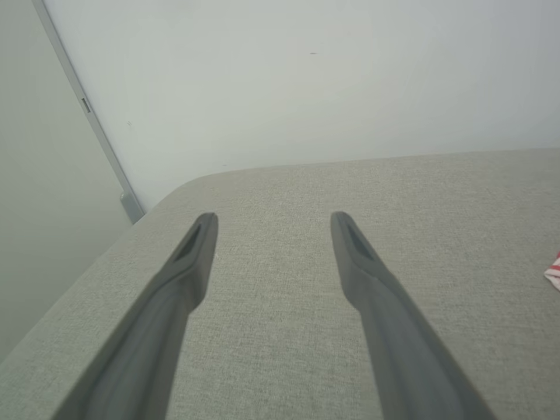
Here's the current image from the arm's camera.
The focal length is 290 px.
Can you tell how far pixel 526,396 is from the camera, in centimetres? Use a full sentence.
Relative to the camera, pixel 526,396 sits at a depth of 16.2 cm.
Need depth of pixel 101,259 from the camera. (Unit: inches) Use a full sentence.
From the lens, pixel 101,259 is about 15.7 in away.
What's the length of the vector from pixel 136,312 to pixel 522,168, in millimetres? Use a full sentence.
Taking depth into account, pixel 136,312 and pixel 522,168 are 453 mm apart.
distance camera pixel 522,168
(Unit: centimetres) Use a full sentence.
Pixel 522,168 has a depth from the camera of 35.0 cm.
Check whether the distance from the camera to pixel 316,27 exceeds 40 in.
No.
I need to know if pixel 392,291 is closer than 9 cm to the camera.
Yes.
